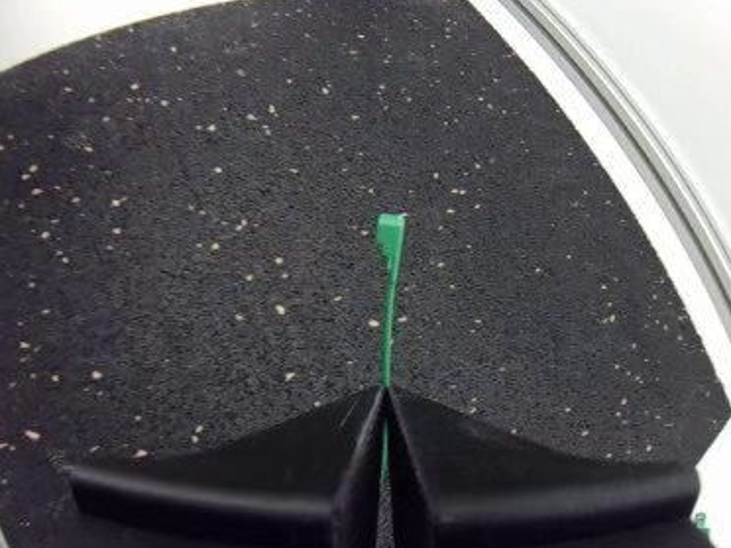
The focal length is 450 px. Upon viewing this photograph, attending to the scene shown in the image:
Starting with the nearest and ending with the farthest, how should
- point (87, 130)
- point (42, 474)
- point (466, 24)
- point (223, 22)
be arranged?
point (42, 474) < point (87, 130) < point (223, 22) < point (466, 24)

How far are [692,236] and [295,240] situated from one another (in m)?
0.440

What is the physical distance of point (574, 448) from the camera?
281 millimetres

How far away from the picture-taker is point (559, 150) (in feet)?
1.307

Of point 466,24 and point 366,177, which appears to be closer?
point 366,177

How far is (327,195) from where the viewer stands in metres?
0.312

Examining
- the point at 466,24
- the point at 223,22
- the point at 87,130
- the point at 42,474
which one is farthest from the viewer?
the point at 466,24

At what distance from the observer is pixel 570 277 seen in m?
0.339

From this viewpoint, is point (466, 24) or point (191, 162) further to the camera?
point (466, 24)

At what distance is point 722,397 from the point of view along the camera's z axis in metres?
0.335

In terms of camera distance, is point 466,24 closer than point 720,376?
No

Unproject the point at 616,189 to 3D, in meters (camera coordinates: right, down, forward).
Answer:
(0.255, -0.088, 0.401)

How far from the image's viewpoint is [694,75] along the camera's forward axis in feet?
1.220

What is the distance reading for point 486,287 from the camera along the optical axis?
1.032 feet

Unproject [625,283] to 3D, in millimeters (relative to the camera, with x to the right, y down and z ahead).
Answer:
(233, 8, 353)

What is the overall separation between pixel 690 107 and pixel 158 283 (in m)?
0.563

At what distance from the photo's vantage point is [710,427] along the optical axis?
31.8 centimetres

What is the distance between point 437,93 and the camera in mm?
383

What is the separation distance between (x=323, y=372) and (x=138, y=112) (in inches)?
9.51

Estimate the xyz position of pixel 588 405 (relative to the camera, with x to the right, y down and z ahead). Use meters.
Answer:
(0.167, 0.100, 0.297)

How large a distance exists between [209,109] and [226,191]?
79 millimetres

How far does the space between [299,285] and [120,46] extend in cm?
28.2

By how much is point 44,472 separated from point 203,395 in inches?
4.66
